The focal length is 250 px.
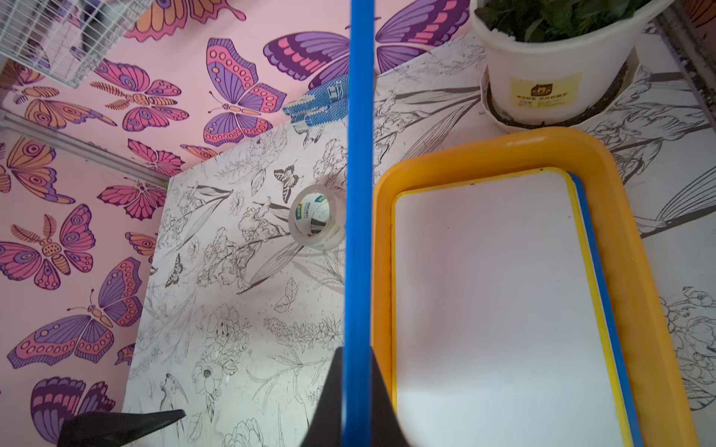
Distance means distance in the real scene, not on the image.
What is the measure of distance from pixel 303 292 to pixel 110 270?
662mm

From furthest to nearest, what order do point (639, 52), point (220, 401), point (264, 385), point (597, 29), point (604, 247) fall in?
point (220, 401), point (264, 385), point (639, 52), point (604, 247), point (597, 29)

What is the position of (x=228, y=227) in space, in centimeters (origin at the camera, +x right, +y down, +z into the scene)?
(-30.0, 1.9, 61.5)

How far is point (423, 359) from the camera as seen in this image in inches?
12.37

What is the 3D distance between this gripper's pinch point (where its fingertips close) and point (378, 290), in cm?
23.8

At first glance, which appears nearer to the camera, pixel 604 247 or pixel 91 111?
pixel 604 247

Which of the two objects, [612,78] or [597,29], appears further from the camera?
[612,78]

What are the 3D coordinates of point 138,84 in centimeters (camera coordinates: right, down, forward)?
(-45.6, -26.9, 53.8)

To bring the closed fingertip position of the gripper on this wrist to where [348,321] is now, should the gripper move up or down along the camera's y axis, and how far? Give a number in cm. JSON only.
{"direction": "up", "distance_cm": 2.7}

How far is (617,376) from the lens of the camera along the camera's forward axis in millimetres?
229

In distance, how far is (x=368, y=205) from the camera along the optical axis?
0.213 feet

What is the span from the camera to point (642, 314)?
0.210m

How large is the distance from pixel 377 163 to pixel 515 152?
215 mm

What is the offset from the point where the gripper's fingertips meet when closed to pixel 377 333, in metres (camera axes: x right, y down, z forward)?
(0.031, 0.082, 0.217)

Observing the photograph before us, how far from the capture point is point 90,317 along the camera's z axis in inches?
26.44

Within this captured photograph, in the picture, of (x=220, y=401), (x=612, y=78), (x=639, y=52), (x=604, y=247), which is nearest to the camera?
(x=604, y=247)

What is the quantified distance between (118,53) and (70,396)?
2.490 ft

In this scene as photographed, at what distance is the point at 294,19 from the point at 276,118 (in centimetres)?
23.4

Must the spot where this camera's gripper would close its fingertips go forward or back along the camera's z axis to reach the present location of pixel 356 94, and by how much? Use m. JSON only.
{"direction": "back", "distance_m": 0.027}

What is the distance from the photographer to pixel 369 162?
0.066 m

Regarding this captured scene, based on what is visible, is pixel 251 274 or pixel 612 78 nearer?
pixel 612 78

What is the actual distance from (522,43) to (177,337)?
799mm

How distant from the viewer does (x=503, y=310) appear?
28.6 centimetres

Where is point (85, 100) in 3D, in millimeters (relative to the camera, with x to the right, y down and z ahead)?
(-608, -252, 574)

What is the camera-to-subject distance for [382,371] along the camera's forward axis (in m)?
0.307

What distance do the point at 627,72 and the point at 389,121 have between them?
1.006 ft

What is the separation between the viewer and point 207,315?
0.569m
